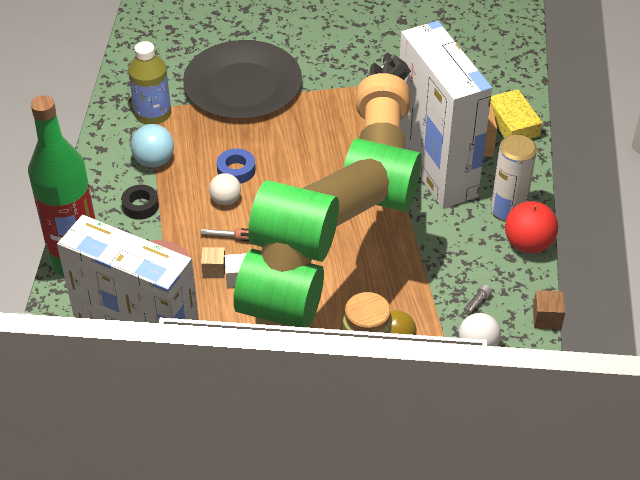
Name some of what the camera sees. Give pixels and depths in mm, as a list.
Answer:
- block (213, 262): 1801 mm
- ball (225, 189): 1884 mm

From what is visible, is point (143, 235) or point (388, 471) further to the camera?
point (143, 235)

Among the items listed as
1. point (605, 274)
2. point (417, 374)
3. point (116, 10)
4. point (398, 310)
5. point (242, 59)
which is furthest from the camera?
point (116, 10)

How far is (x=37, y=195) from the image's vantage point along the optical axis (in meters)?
1.712

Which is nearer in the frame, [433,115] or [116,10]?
[433,115]

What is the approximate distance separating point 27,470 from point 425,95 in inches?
34.06

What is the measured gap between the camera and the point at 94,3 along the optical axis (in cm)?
330.6

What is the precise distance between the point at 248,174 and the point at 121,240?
385mm

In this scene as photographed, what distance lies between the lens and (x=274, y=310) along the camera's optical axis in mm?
1555

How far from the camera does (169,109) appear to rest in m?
2.042

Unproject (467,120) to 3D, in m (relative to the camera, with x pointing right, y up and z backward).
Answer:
(0.208, 0.169, -1.794)

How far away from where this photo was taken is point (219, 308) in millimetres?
1784

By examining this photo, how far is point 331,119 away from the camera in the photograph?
6.713ft

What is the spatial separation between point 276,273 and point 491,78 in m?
0.727

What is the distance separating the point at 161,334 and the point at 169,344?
0.012m

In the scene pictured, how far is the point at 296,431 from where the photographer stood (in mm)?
1140

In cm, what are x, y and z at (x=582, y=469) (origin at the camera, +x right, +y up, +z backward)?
(23.7, -20.7, -114.6)

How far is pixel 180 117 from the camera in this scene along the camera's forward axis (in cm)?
205.0
